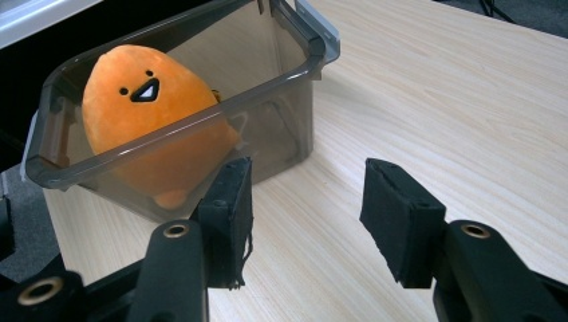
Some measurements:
The range from the camera to pixel (x=157, y=106) is 24.5 cm.
The estimated depth of pixel (x=295, y=149) from the camera is 28.9 cm.
From where the picture was taken, pixel (x=523, y=183) is about 26.0 cm away.
